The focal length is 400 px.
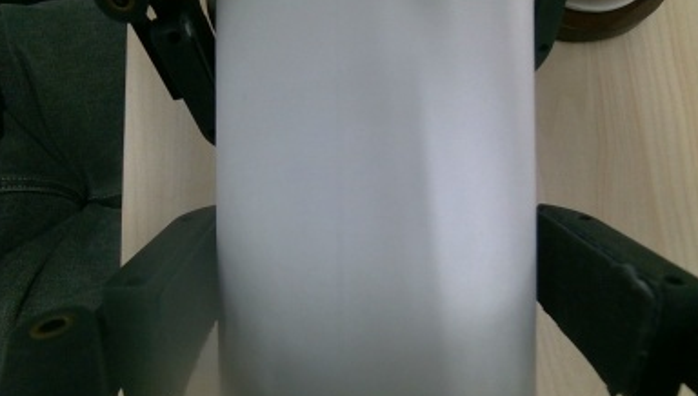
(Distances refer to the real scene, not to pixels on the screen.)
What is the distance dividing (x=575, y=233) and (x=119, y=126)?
337 mm

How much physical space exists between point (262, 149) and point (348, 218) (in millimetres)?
20

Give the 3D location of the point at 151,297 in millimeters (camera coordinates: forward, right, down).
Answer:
(61, -31, 16)

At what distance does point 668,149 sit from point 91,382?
276mm

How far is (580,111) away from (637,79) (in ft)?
0.130

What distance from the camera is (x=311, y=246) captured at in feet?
0.226

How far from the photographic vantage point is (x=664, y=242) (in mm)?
212

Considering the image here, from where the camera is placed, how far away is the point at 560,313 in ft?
0.273

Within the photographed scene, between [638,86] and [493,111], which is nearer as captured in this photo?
[493,111]

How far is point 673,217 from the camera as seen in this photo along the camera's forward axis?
0.704ft

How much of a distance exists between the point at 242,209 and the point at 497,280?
0.162 feet

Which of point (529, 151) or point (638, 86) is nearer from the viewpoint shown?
point (529, 151)

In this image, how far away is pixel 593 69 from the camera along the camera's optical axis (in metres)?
0.228

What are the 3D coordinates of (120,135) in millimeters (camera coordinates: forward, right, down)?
(318, -186, -51)

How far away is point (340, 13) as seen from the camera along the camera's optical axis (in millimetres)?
67

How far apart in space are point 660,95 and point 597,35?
0.163 ft

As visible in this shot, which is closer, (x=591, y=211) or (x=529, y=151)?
(x=529, y=151)

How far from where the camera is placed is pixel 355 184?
0.222 feet

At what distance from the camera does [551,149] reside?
0.221 m

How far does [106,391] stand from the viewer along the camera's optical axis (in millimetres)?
49

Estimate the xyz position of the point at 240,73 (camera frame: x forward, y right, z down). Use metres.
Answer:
(0.074, -0.020, -0.023)
